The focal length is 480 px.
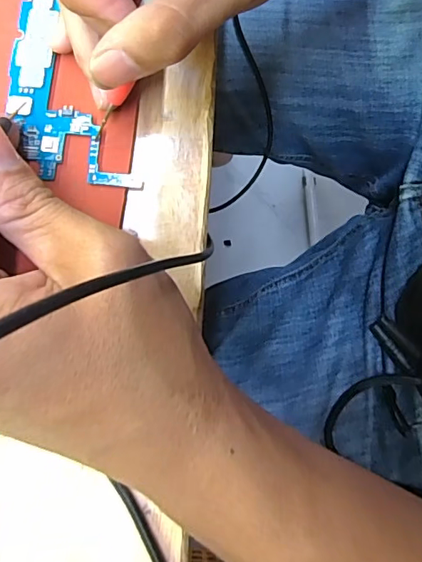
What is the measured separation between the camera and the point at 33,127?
0.622 feet

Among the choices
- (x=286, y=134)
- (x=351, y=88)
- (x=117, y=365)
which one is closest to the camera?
(x=117, y=365)

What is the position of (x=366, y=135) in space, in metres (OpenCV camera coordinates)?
(0.126, -0.120, 0.372)

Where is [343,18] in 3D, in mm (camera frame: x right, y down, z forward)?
(100, -195, 317)

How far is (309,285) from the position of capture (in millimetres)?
436

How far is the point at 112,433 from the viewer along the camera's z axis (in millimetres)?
152

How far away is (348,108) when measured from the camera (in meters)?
0.351

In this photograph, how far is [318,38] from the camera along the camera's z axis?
0.319 m

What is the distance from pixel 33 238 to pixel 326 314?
11.90 inches

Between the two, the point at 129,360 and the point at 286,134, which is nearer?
the point at 129,360

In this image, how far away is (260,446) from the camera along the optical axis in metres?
0.173

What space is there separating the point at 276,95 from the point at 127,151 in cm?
19.1

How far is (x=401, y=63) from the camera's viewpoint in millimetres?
328

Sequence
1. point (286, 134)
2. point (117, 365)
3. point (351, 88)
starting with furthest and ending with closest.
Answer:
1. point (286, 134)
2. point (351, 88)
3. point (117, 365)

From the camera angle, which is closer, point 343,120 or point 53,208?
point 53,208

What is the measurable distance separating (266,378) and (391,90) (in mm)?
243

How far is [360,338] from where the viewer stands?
0.398 metres

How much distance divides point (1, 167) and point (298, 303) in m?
0.323

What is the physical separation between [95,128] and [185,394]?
0.109m

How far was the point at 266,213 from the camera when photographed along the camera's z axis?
938 millimetres

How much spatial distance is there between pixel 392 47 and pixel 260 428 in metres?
0.285

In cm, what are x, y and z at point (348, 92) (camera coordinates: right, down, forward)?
(10.6, -14.4, 34.1)
